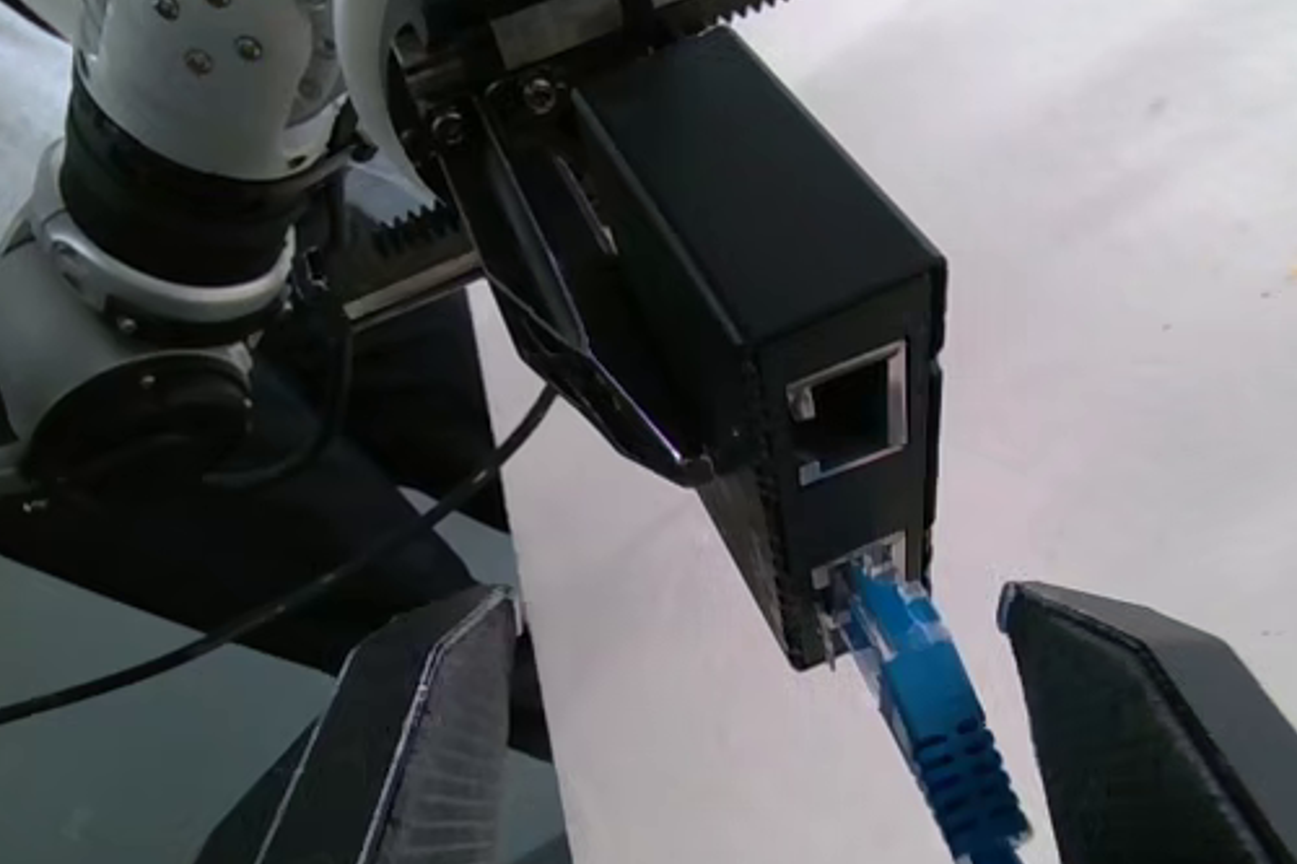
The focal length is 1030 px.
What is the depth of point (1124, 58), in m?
0.31
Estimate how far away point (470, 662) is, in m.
0.09
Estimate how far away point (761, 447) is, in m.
0.10
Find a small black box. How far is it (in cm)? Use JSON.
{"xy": [784, 286], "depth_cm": 9.4}
